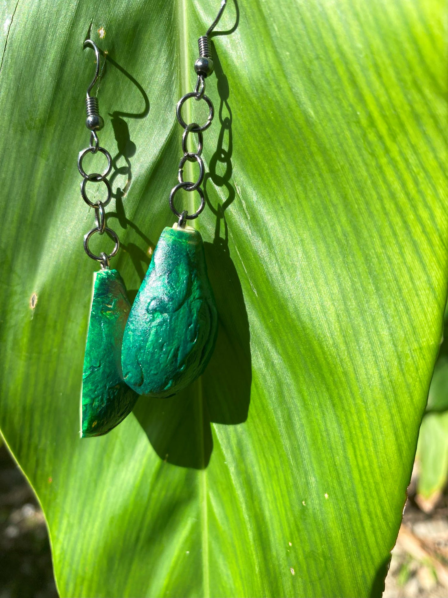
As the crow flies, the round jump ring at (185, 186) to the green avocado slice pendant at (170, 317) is 25 millimeters.
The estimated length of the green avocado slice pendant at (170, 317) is 31 millimeters.
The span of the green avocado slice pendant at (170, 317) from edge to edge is 16 millimeters.
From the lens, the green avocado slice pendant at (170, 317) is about 120 millimeters away.
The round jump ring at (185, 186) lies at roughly 127 millimeters from the camera.
